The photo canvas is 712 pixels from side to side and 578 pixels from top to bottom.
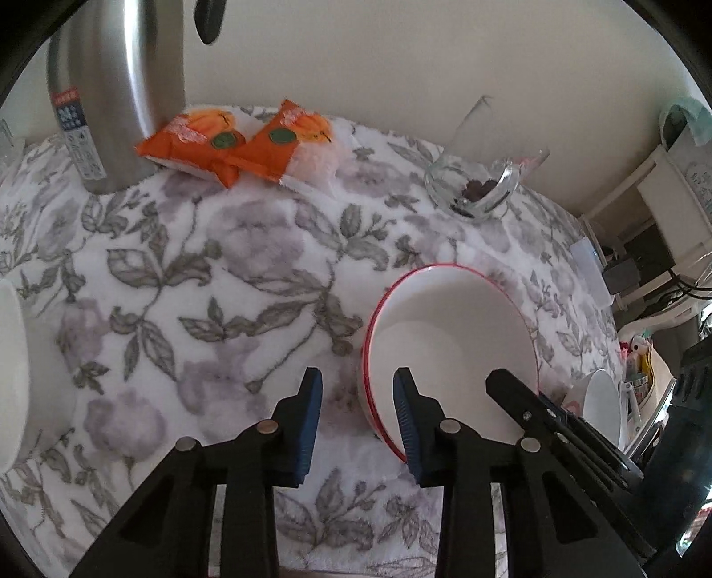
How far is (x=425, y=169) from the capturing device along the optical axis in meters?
0.267

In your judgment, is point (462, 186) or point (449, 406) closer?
point (449, 406)

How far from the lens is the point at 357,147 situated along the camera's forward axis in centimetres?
24.9

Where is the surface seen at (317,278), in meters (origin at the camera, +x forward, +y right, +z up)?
(0.182, -0.025, 0.018)

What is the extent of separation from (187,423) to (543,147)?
0.341 meters

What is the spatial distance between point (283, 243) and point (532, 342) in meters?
0.177

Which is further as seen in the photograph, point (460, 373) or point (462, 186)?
point (462, 186)

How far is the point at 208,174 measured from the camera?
0.172 metres

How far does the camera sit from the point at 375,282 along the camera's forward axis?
0.194 m

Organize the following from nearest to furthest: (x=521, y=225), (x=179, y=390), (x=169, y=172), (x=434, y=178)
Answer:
(x=179, y=390), (x=169, y=172), (x=434, y=178), (x=521, y=225)

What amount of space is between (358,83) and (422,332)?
0.965ft

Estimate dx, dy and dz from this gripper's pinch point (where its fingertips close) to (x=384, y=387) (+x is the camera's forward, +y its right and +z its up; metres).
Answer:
(0.033, 0.018, -0.016)

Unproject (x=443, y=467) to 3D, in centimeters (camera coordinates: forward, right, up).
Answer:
(6.3, 2.4, -4.4)

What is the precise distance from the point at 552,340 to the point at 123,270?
391 mm

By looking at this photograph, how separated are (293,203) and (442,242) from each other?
0.410 feet

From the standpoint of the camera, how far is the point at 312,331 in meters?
0.169

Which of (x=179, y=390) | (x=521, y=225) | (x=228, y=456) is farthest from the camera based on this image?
(x=521, y=225)

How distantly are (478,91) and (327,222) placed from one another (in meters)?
0.283

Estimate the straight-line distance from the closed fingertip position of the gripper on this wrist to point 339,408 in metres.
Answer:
0.038

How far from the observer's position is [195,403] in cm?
13.2

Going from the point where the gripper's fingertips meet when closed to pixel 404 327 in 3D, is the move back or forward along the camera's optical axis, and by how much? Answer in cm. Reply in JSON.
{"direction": "forward", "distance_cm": 4.4}

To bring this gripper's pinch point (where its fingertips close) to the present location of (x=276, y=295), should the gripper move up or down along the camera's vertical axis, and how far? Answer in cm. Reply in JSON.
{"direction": "up", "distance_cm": 4.1}

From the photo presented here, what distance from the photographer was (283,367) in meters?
0.156

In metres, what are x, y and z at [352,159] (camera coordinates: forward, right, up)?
(0.239, -0.002, 0.143)

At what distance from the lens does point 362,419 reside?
158 millimetres

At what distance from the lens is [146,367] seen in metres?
0.128

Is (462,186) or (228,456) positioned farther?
(462,186)
